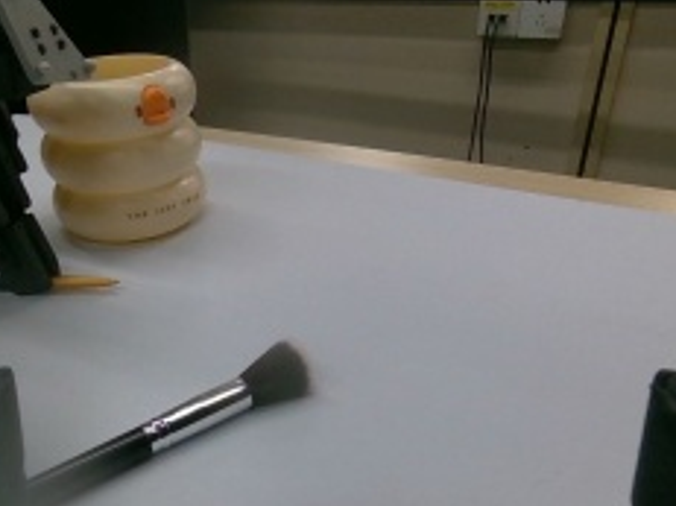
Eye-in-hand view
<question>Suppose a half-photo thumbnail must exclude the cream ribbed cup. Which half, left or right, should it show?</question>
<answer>right</answer>
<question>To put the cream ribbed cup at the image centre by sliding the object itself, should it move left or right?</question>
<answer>right</answer>
